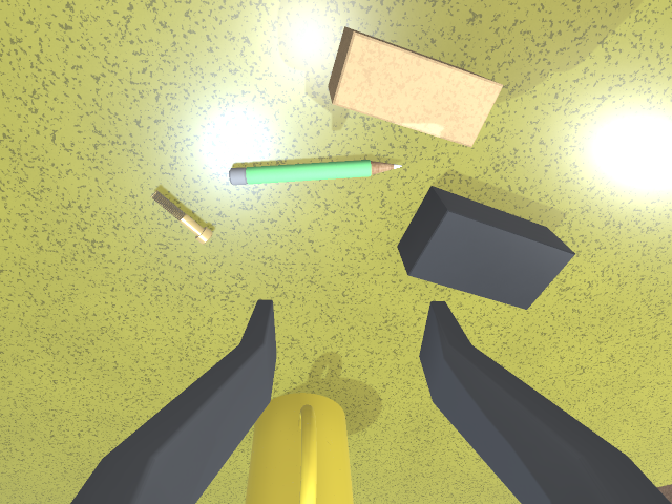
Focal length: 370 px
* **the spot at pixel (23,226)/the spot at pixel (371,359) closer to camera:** The spot at pixel (23,226).
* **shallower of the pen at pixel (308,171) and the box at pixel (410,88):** The box.
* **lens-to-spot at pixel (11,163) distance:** 19.1cm.
